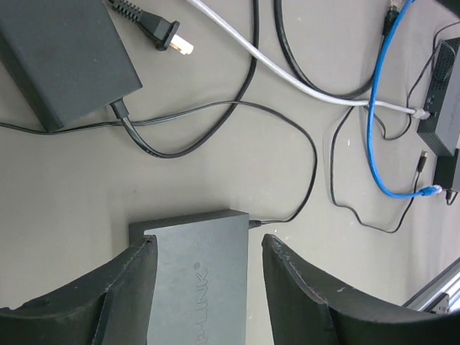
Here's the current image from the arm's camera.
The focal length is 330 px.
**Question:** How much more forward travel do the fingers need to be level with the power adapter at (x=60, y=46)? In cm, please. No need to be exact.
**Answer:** About 9 cm, forward only.

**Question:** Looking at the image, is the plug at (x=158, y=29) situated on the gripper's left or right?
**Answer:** From what I can see, left.

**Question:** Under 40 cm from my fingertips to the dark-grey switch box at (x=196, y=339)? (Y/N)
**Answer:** Y

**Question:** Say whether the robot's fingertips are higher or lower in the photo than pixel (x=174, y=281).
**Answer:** The robot's fingertips are higher in the photo.

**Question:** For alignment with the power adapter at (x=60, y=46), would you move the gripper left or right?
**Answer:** That's left.

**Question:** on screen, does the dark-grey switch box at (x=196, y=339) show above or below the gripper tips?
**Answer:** In the picture, the dark-grey switch box at (x=196, y=339) is below the gripper tips.

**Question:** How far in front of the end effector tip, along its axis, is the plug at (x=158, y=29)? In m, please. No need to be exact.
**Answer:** 0.14 m in the pointing direction.

